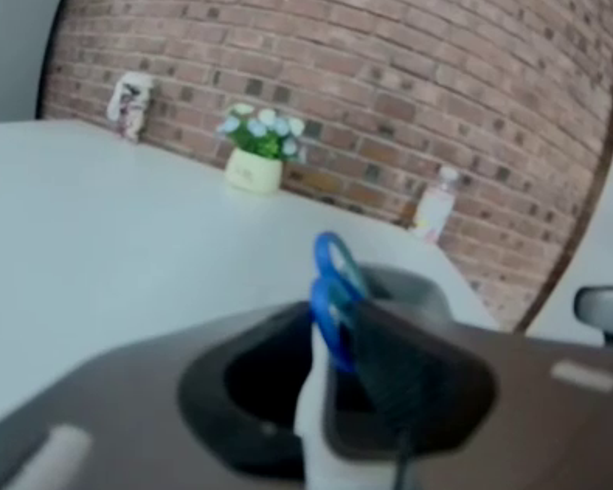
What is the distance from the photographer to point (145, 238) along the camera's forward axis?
0.861ft

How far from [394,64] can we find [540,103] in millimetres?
449

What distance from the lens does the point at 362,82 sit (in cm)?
44.4

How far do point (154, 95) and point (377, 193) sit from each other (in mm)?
687

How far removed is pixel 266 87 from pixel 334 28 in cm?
22.2

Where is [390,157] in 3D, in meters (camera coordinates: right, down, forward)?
(0.204, -0.209, 0.516)

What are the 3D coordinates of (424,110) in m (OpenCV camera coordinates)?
(0.283, -0.312, 0.452)

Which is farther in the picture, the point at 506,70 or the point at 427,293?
the point at 506,70

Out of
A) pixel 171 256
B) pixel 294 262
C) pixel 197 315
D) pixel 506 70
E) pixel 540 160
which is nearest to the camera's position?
pixel 197 315

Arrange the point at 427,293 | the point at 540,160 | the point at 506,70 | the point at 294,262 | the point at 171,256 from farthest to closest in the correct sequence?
the point at 540,160, the point at 506,70, the point at 294,262, the point at 171,256, the point at 427,293

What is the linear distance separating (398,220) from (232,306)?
491 mm

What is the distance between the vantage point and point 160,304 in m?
0.198

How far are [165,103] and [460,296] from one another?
822 millimetres

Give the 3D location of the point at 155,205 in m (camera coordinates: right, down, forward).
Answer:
(-0.233, -0.051, 0.330)

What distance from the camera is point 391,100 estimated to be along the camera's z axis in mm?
452

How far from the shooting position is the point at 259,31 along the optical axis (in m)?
0.416

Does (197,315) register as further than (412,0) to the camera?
No

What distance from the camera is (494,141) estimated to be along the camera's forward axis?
45.5 centimetres

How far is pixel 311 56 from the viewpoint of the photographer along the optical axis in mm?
431

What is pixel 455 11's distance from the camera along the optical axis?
317 millimetres

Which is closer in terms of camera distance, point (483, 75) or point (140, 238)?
point (140, 238)

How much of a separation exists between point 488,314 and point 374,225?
0.298 meters

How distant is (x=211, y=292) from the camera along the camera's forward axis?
9.18 inches
